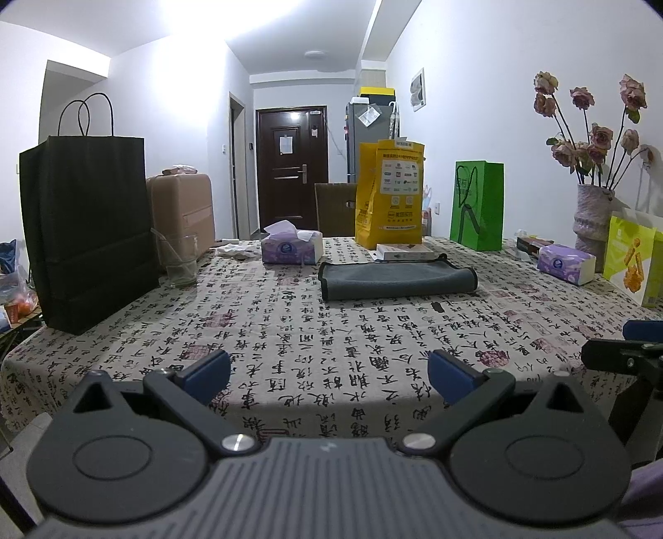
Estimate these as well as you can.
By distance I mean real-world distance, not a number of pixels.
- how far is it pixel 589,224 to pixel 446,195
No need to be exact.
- 58 in
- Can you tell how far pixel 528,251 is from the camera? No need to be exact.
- 32 in
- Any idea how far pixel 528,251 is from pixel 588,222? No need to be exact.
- 9 in
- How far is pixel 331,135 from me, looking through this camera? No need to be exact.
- 185 in
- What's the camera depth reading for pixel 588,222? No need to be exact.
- 24 in
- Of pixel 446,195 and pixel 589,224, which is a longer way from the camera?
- pixel 446,195
